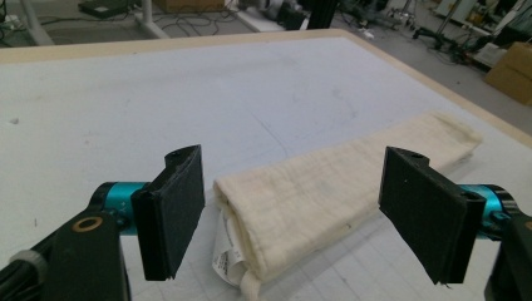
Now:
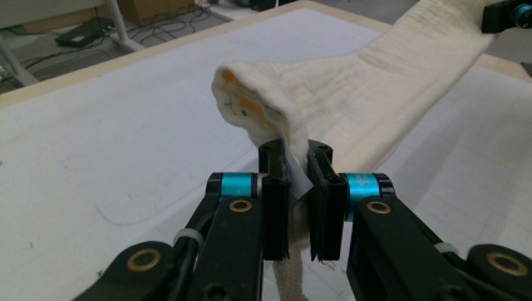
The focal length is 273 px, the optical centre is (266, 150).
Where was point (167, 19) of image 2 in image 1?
[193, 12]
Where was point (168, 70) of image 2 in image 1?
[206, 66]
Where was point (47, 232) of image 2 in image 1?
[54, 211]
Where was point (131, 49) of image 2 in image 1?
[152, 33]
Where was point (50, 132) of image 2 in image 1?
[75, 100]
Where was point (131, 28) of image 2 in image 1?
[156, 12]
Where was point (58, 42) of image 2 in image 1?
[80, 7]
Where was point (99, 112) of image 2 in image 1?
[129, 91]
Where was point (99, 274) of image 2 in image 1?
hidden
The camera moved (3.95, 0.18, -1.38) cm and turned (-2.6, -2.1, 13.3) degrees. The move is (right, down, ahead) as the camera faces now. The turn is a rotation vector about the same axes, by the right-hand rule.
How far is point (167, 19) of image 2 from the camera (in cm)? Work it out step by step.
In image 1: (193, 12)
Lens distortion: small
With the camera's turn undone = (193, 12) rotated by (2.6, 2.1, -13.3) degrees = (171, 18)
Disparity in x = 171 − 167 = 4 px, too small to triangulate
Depth ≈ 219.6 cm
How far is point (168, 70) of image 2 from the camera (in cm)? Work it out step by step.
In image 1: (206, 66)
Lens distortion: small
With the camera's turn undone = (206, 66) rotated by (2.6, 2.1, -13.3) degrees = (196, 68)
Disparity in x = 196 − 168 = 28 px
Pixels from centre = 196 − 266 = -70 px
Depth = (focal length × move right − pixels from centre × move ahead) ÷ disparity = (273 × 3.95 − (-70) × (-1.38)) ÷ 28 = (1078.35 − 96.6) ÷ 28 = 981.75 ÷ 28 = 35.1 cm
